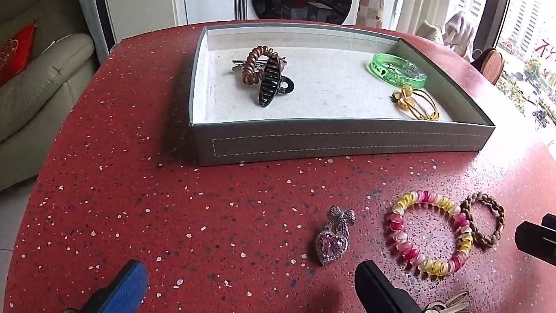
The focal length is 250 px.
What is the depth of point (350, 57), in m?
0.281
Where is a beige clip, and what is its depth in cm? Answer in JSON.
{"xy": [452, 309], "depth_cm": 10.2}
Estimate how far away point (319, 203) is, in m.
0.152
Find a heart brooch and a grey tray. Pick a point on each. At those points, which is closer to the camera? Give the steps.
Heart brooch: pixel (334, 237), depth ~ 12.9 cm
Grey tray: pixel (342, 147), depth ~ 16.8 cm
Comparison: 12.9 < 16.8
Answer: heart brooch
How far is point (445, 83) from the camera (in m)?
0.220
